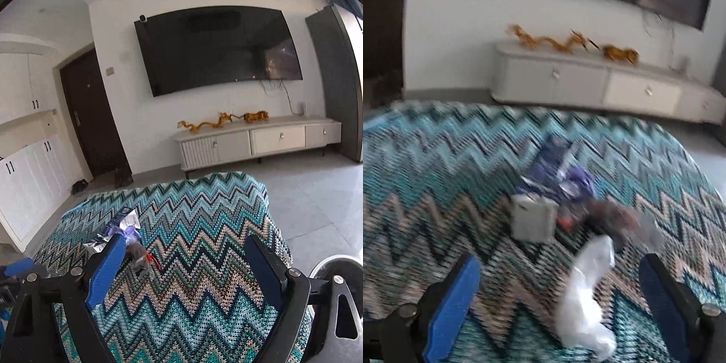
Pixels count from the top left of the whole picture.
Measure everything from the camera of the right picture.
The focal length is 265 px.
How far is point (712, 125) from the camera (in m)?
2.030
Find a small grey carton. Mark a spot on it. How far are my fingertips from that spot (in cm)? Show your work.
Where the fingertips would meet: pixel (559, 255), depth ≈ 13.1 cm
Small grey carton: pixel (532, 219), depth ≈ 23.2 cm
Forward = object depth − fingertip depth = 23.2 − 13.1 = 10.1 cm
Right of the fingertips ≈ -2.4 cm
Down from the fingertips ≈ -0.6 cm
Total distance = √(forward² + right² + down²) = √(10.1² + (-2.4)² + (-0.6)²) = 10.4 cm
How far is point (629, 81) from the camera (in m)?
1.501
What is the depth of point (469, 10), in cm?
122.7
